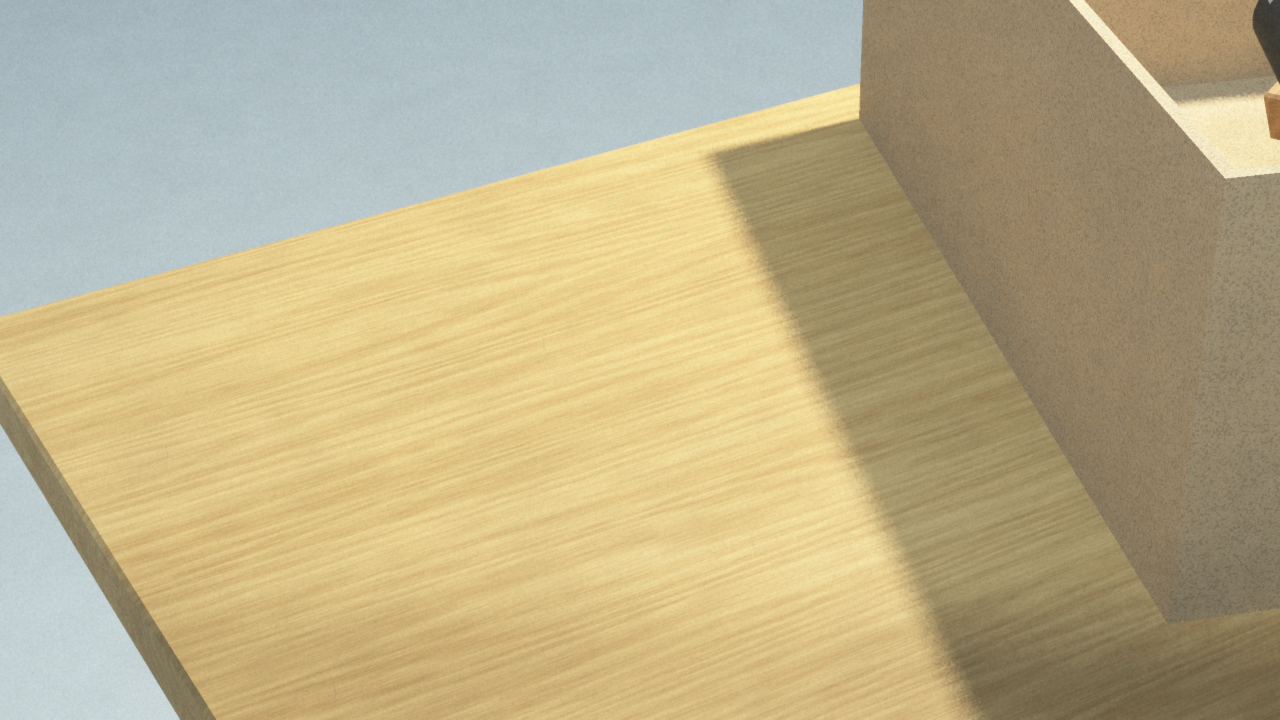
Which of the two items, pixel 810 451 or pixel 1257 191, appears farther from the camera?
pixel 810 451

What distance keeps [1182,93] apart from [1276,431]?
414mm

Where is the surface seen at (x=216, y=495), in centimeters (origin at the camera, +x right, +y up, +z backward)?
(-15.8, -5.0, -85.8)

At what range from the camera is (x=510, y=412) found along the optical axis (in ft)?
2.96

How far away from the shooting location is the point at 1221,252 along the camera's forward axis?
0.71m

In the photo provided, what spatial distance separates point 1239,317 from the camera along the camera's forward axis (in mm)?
722

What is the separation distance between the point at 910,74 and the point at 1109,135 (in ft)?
0.80

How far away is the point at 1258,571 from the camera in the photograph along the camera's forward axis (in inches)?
30.65

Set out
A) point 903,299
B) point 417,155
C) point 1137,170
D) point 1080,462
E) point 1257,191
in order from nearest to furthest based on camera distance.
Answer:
point 1257,191 < point 1137,170 < point 1080,462 < point 903,299 < point 417,155

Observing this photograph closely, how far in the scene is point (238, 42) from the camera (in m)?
2.80

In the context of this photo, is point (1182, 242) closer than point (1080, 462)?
Yes

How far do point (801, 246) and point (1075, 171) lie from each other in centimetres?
20.7

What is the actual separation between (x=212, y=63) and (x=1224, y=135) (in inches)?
72.92

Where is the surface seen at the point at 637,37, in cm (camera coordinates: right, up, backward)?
(-0.3, 39.0, -278.9)

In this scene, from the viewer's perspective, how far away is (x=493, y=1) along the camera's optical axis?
9.483 ft

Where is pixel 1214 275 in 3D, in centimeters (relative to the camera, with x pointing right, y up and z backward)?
(17.7, 2.6, -71.1)

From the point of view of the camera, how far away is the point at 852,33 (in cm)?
278.7

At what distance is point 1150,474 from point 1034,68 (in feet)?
0.54

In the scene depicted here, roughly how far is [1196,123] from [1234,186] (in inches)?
16.44

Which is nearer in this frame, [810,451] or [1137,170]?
[1137,170]

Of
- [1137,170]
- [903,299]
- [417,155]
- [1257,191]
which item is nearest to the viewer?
[1257,191]

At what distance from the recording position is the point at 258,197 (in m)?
2.45

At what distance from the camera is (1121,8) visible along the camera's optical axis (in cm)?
110.7
